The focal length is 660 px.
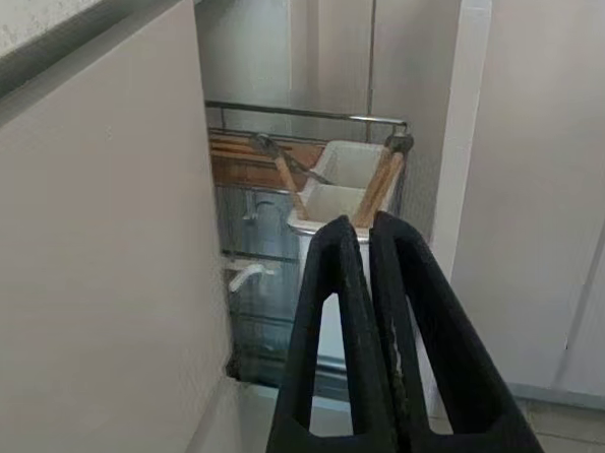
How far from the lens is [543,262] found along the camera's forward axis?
0.922m

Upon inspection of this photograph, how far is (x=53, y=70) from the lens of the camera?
0.304 m

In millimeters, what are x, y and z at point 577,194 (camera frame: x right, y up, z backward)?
(353, 41, -851)

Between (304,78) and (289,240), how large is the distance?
243 mm

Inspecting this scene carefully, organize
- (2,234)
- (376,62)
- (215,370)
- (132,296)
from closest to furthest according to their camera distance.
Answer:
(2,234) → (132,296) → (215,370) → (376,62)

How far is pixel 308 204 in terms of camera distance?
0.626 meters

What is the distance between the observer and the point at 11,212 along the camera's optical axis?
27.4cm

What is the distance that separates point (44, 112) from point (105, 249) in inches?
3.76

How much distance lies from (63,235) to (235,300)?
398 millimetres

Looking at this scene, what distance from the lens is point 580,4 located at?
0.728m

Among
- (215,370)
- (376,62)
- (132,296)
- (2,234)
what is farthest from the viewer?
(376,62)

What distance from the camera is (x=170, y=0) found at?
0.418 meters

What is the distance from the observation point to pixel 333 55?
0.836m

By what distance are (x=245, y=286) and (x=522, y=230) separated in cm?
41.8

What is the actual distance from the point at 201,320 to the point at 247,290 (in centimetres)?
16.2

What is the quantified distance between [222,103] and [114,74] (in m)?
0.470

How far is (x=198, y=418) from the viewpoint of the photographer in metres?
0.561

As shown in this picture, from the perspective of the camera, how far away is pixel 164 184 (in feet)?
1.413

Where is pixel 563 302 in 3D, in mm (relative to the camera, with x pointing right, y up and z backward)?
(380, -110, -951)

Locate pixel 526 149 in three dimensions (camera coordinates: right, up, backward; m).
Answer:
(0.281, 0.096, -0.835)

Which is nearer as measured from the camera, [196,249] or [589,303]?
[196,249]

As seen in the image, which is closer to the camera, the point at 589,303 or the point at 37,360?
the point at 37,360
